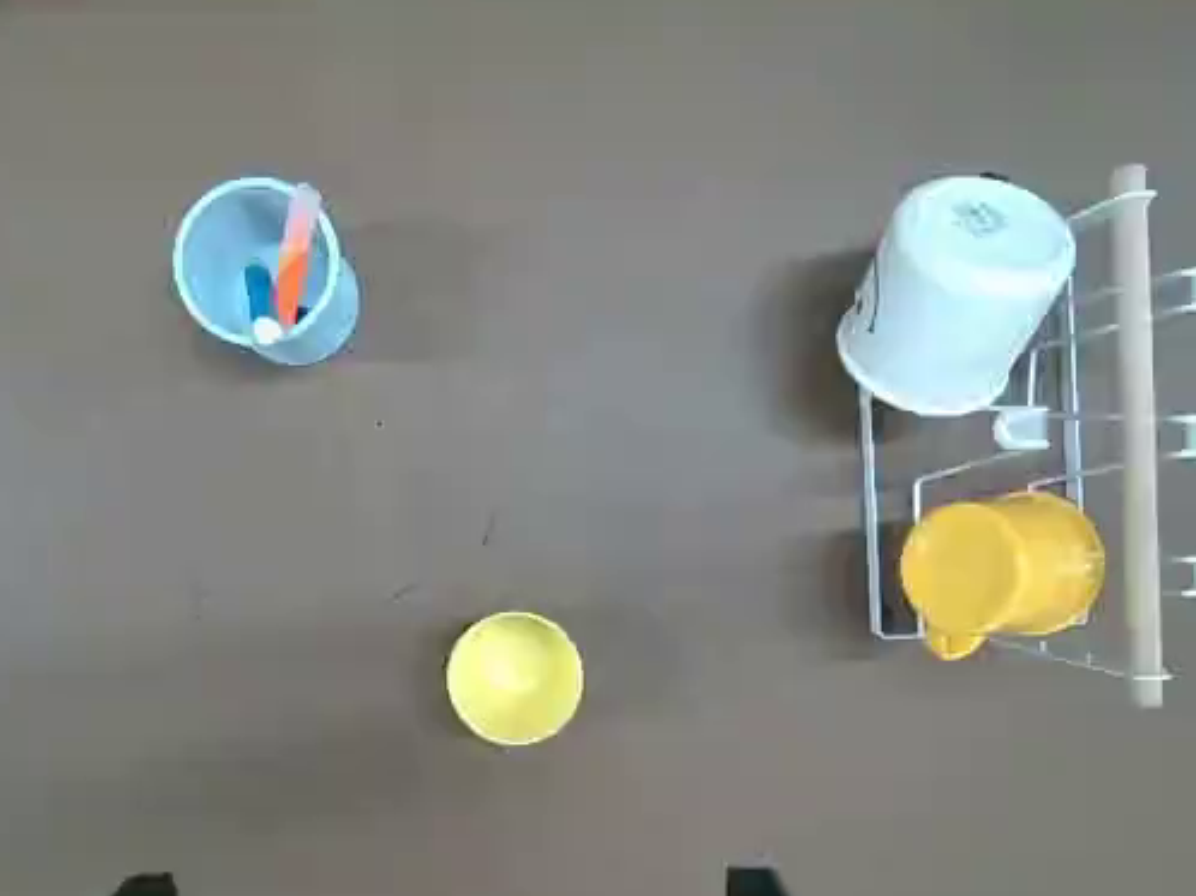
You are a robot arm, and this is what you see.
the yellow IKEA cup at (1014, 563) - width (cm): 6.8
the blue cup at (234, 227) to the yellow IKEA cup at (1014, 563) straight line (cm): 44.9
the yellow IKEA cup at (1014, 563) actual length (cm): 9.8
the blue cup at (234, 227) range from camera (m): 0.529
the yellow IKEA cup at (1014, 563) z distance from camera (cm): 43.6
